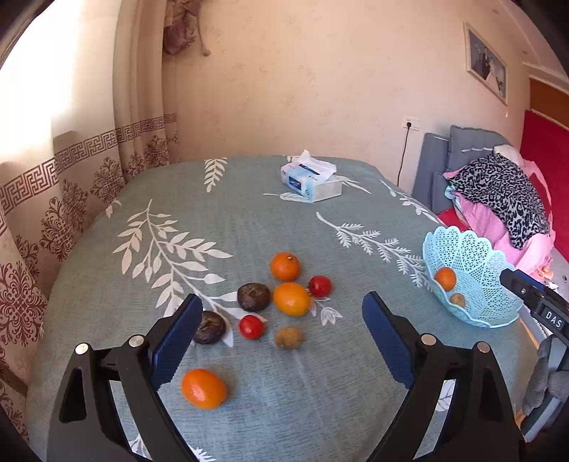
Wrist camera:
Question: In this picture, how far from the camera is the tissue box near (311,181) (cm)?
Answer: 45.0 cm

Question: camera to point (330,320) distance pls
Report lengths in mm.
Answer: 244 mm

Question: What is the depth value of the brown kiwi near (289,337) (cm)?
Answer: 20.2 cm

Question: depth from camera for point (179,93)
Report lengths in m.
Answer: 0.905 m

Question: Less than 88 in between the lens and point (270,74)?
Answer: yes

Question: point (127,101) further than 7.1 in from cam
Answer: yes

